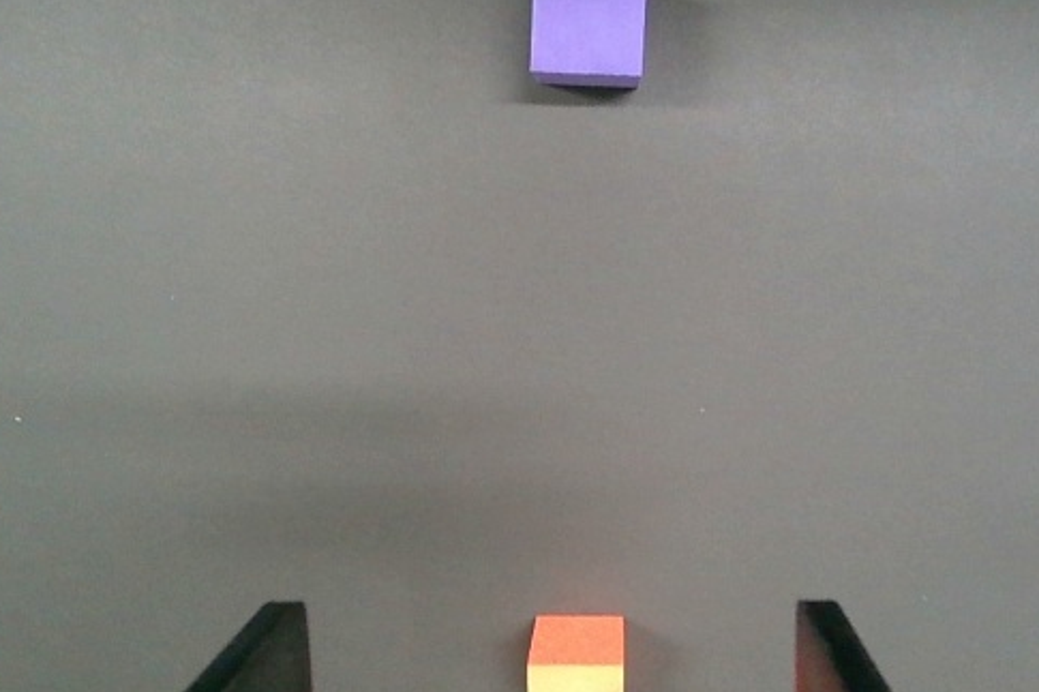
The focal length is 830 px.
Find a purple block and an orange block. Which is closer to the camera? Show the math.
Purple block: at (588, 1), depth ≈ 44.1 cm
Orange block: at (577, 650), depth ≈ 52.6 cm
Compare the depths: 44.1 < 52.6
Closer to the camera: purple block
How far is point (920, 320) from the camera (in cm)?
52.2
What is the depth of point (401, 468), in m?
0.551
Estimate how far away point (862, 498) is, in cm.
54.4
